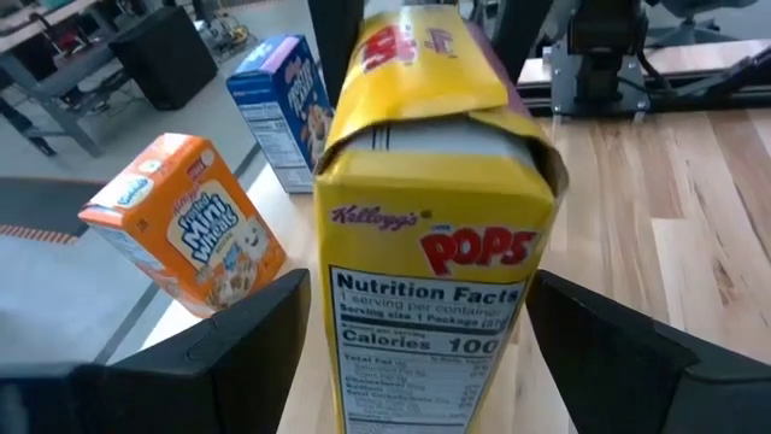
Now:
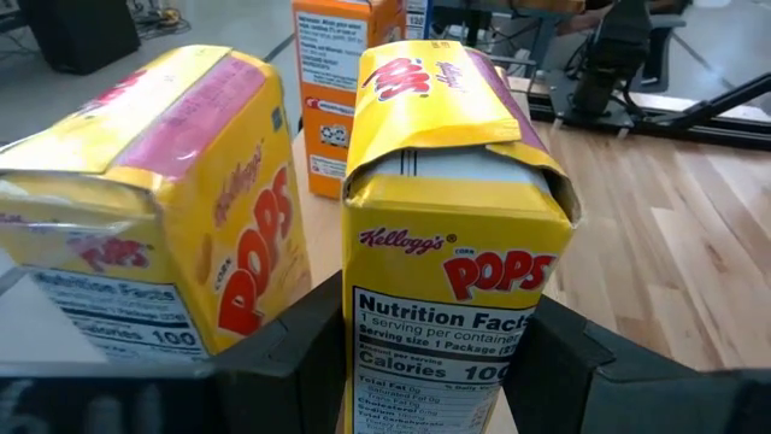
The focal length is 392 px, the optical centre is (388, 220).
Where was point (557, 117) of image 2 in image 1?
[554, 113]
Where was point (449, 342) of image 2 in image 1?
moved
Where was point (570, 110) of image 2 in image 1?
[572, 100]
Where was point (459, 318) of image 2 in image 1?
moved
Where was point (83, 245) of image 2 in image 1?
out of view
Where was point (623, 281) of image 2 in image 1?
hidden
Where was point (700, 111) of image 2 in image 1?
[740, 73]
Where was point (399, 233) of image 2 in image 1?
moved
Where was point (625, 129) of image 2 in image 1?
[641, 112]
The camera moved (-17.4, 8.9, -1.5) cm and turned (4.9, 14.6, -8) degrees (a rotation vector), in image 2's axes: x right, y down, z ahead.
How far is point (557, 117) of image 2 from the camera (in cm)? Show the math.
Match in image 1: (554, 113)
Lens distortion: small
With the camera's turn undone = (554, 113) rotated by (-4.9, -14.6, 8) degrees = (454, 170)
Shift in x = 454 - 557 = -103 px
Pixels from centre = 454 - 388 = 66 px
Depth = (focal length * move right - pixels from centre * move ahead) / shift = (392 * (-17.4) - 66 * (-1.5)) / (-103) = (-6820.8 - (-99)) / (-103) = -6721.8 / (-103) = 65.3 cm
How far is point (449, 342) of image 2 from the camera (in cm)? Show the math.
Match in image 1: it moved, so can't triangulate
Depth by eye: about 7.7 cm
